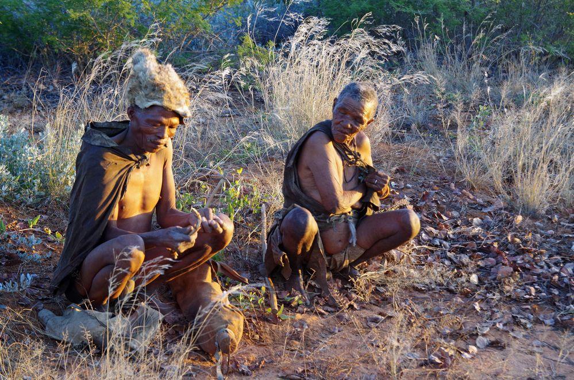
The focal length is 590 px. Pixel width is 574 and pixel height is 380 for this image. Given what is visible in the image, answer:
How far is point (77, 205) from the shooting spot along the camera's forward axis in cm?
321

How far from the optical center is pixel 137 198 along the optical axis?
3.46 meters

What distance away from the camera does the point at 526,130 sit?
19.9 ft

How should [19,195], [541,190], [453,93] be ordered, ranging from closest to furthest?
[19,195], [541,190], [453,93]

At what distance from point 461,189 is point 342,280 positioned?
2.27 m

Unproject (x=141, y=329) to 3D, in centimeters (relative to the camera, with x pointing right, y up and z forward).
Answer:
(-78, -74, 317)

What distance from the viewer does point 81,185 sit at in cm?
320

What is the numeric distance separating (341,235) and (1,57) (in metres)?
6.40

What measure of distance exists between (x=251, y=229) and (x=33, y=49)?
5.08 metres

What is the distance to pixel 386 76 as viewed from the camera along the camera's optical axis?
8.02m

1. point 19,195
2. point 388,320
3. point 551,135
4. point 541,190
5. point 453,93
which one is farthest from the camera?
point 453,93

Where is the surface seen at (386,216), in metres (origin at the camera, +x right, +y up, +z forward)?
(0.69, -0.18, 4.13)

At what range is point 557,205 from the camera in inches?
224

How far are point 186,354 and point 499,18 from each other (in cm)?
870

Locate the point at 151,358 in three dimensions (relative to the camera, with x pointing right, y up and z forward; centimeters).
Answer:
(-69, -86, 304)

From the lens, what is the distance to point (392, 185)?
584cm

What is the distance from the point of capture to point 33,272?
12.6ft

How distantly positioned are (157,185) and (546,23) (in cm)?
841

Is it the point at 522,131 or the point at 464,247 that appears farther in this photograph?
the point at 522,131

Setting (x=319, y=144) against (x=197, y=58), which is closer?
(x=319, y=144)

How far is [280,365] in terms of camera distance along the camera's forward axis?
3230 millimetres

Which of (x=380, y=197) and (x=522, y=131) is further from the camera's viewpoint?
(x=522, y=131)

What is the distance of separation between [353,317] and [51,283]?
1.81 meters
